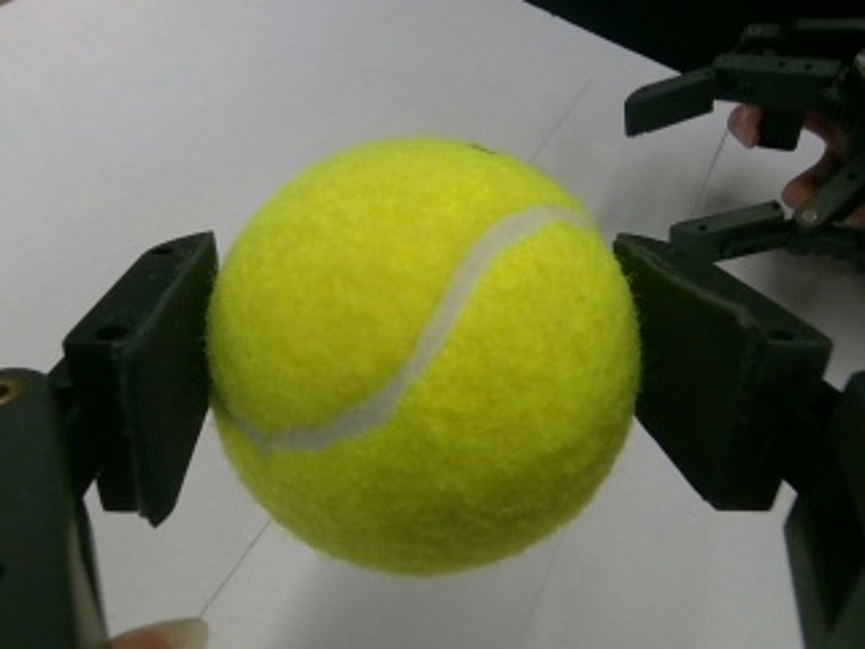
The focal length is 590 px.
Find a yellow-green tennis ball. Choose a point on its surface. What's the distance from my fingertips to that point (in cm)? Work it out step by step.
Where the fingertips would meet: at (401, 299), depth ≈ 10.8 cm
Yellow-green tennis ball: at (425, 331), depth ≈ 7.5 cm
Ahead = object depth − fingertip depth = 7.5 − 10.8 = -3.3 cm
Right of the fingertips ≈ 0.2 cm
Down from the fingertips ≈ 0.5 cm
Total distance = √(ahead² + right² + down²) = √((-3.3)² + 0.2² + 0.5²) = 3.3 cm
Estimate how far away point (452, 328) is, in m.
0.075
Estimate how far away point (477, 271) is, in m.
0.076
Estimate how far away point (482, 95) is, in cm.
36.6
